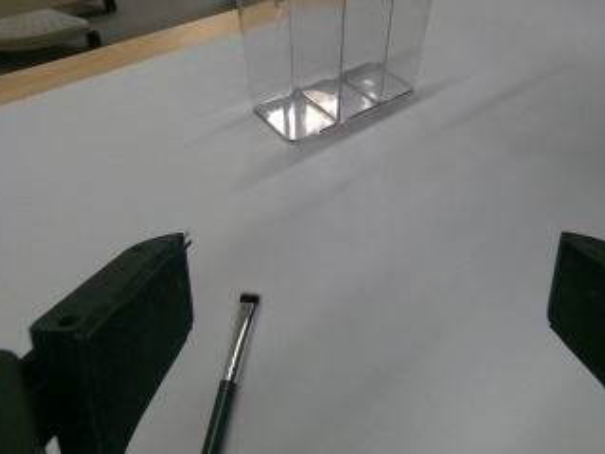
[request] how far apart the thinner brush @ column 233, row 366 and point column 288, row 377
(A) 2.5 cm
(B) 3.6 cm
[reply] (A) 2.5 cm
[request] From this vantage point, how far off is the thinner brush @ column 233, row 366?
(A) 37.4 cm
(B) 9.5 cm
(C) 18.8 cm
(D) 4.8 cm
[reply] (C) 18.8 cm
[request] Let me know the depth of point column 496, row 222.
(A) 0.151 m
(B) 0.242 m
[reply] (B) 0.242 m
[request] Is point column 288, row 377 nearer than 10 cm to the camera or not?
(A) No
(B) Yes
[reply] (A) No
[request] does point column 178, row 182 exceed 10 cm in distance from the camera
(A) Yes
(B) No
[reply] (A) Yes
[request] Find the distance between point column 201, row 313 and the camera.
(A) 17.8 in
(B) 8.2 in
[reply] (B) 8.2 in
